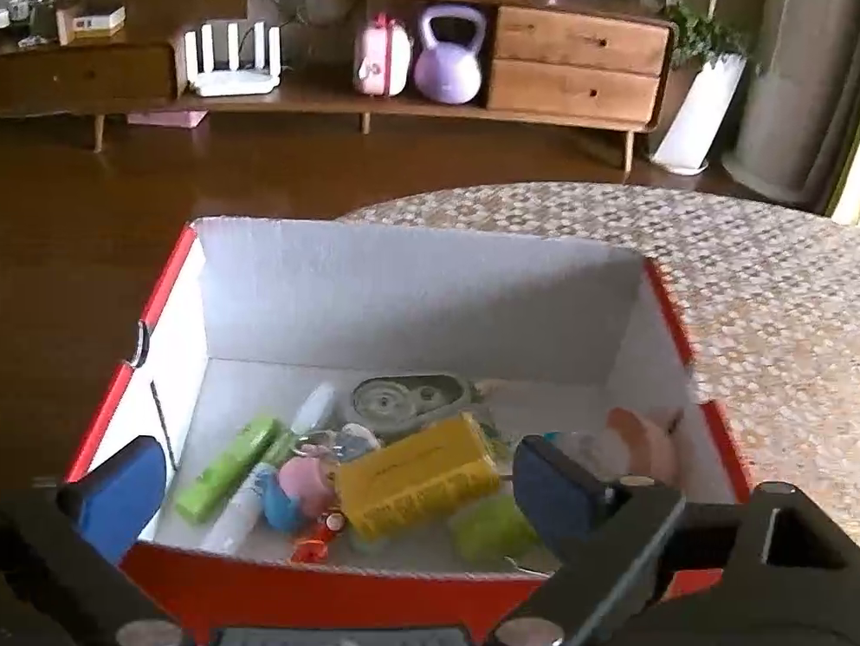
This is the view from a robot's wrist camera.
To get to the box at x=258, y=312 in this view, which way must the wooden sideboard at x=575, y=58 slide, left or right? left
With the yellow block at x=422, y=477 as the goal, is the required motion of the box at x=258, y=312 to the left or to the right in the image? right
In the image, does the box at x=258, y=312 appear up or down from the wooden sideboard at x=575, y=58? down
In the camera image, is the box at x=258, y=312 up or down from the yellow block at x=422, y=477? up
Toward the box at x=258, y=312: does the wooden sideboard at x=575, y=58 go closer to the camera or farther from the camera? closer
